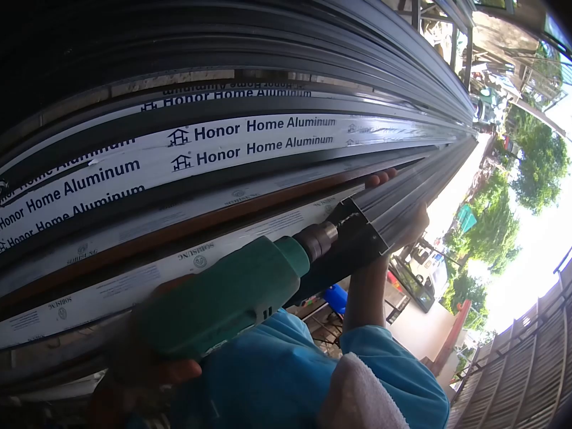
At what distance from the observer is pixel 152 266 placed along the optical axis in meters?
0.207

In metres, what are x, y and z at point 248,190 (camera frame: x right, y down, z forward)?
(-0.045, -0.030, 0.266)

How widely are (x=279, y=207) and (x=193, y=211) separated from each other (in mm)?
111

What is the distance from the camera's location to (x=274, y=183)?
28.1 cm

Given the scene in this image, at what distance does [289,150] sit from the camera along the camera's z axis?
253 mm

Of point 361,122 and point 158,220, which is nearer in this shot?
point 158,220

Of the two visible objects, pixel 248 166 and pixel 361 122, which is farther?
pixel 361 122

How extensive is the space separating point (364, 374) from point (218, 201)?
23.1cm

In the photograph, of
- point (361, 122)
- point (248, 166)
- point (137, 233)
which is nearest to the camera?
point (137, 233)

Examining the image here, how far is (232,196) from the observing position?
25.5 centimetres

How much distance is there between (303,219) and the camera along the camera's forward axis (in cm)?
30.1

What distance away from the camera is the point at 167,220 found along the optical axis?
20.7 cm

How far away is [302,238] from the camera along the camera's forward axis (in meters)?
0.208

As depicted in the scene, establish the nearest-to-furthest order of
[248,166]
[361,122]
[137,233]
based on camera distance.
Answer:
[137,233]
[248,166]
[361,122]

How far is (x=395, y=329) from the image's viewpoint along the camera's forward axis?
133.33 inches

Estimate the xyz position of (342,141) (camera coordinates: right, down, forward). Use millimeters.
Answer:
(83, -105, 300)

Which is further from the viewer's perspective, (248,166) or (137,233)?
(248,166)

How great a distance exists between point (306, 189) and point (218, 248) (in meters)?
0.141

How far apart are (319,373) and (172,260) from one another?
20.8cm

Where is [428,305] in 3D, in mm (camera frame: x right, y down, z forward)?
(3472, 2167, 4181)

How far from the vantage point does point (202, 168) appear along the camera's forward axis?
19.8cm

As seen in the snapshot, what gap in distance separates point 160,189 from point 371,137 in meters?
0.326

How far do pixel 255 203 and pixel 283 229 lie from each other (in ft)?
0.188
